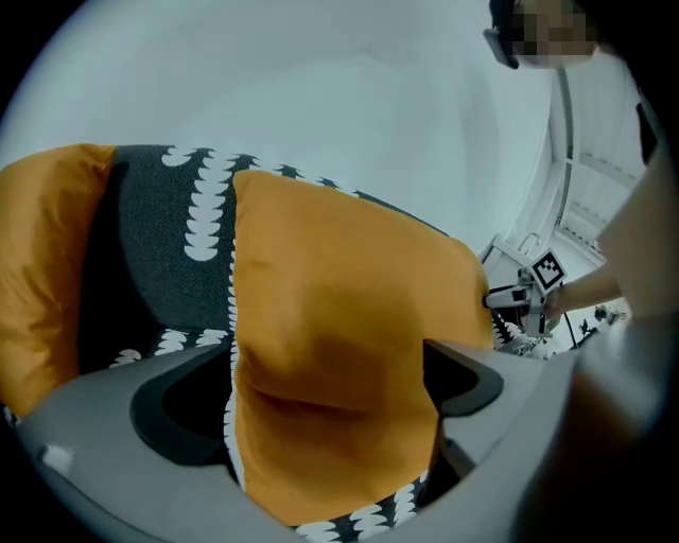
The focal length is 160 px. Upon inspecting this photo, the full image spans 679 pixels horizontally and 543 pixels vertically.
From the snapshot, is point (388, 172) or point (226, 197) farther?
point (388, 172)

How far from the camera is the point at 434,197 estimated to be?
0.375 m

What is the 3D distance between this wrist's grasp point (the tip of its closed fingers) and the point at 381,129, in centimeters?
36.3

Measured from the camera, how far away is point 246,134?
18.7 cm

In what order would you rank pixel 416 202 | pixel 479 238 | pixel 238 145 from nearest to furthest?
pixel 238 145 → pixel 416 202 → pixel 479 238

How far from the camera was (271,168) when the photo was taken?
0.221 m

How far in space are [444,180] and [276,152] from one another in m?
0.412

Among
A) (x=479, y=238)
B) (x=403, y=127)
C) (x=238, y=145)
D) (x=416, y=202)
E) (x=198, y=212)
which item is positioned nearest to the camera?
(x=198, y=212)

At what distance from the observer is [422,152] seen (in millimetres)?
293

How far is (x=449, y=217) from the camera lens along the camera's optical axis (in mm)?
437

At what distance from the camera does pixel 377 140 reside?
25.6 centimetres

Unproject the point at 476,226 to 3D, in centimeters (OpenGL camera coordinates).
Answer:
(55.8, 18.3, -51.9)

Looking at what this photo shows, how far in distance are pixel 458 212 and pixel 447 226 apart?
0.066m

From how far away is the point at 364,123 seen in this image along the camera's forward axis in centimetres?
23.2

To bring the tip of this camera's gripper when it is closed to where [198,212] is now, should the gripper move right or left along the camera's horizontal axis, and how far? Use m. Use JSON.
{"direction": "left", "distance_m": 0.193}

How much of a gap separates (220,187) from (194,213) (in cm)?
4.9

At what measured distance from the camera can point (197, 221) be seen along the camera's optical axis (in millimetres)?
166

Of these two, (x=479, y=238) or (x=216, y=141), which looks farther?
(x=479, y=238)

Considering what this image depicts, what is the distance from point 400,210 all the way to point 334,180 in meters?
0.174

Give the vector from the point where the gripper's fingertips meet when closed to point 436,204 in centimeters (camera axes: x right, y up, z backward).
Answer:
(26.5, 24.3, -28.0)

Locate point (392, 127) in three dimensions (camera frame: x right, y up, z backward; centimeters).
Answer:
(10.5, 28.7, -24.7)

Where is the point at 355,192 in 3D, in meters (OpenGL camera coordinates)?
(0.033, 0.157, -0.298)

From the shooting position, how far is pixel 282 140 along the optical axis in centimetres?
21.3

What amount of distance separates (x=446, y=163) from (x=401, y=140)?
160 millimetres

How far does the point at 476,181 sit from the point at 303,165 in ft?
1.796

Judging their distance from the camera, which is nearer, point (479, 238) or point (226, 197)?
point (226, 197)
